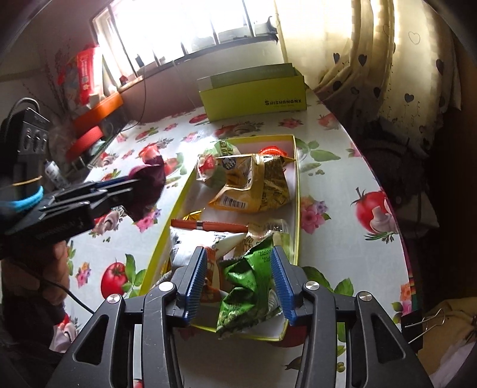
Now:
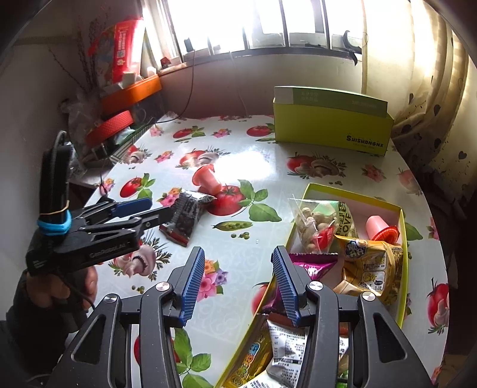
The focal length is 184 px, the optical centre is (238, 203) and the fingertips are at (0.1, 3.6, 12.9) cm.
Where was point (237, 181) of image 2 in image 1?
[175, 154]
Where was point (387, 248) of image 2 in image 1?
[256, 155]
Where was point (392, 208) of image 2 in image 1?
[290, 138]
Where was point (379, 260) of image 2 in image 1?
[249, 164]
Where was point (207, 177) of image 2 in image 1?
[150, 154]
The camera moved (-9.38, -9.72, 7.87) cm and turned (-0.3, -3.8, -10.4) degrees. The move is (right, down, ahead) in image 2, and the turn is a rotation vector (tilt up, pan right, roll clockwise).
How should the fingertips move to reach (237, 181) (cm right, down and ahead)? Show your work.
In image 1: (175, 154)
Lens distortion: too large to triangulate
Depth by eye ≈ 32.7 cm
Right of the camera = (x − centre x) × depth / focal length = (237 − 238) × 32.7 / 184 = -0.2 cm
Down from the camera = (y − centre y) × depth / focal length = (181 − 203) × 32.7 / 184 = -3.9 cm
From the fingertips = (right, down, depth) − fingertips = (-0.2, -3.9, 32.7) − (0.1, 3.6, 12.9) = (-0.3, -7.5, 19.8) cm
Between the fingers? no
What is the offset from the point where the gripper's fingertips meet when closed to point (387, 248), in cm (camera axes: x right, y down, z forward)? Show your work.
In image 1: (256, 155)
Lens distortion: too large to triangulate
Depth by eye ≈ 13.1 cm
Right of the camera ≈ 14.6 cm
Down from the camera ≈ 4.4 cm
From the fingertips = (right, down, depth) − fingertips = (14.6, 4.4, 13.1) − (0.1, 3.6, 12.9) = (14.5, 0.8, 0.2) cm
Between the fingers? no
